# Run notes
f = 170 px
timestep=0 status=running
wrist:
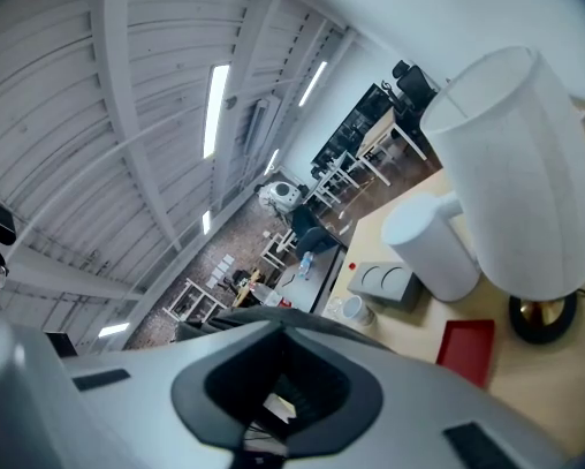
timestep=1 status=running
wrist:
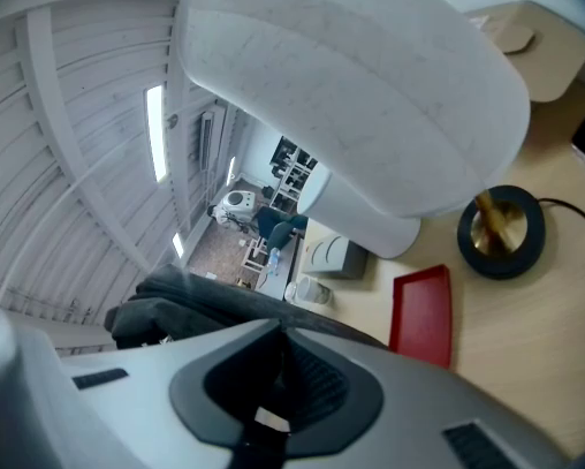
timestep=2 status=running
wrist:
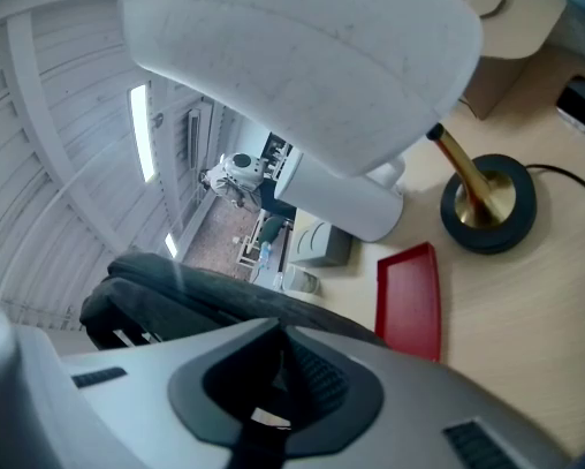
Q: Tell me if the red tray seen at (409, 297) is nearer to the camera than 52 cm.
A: yes
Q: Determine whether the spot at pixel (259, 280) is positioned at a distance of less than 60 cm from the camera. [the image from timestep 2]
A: no
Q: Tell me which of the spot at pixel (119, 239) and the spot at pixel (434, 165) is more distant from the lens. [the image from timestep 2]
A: the spot at pixel (119, 239)
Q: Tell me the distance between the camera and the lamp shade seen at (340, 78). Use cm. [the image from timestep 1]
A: 5 cm
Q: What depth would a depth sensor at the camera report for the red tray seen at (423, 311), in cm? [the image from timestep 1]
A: 23 cm
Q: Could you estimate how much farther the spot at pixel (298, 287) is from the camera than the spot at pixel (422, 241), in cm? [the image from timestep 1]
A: 22 cm
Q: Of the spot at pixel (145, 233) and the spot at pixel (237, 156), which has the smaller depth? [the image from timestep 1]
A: the spot at pixel (145, 233)
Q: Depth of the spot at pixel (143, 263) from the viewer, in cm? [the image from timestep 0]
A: 284 cm
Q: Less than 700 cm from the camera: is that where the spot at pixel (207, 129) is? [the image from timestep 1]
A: yes
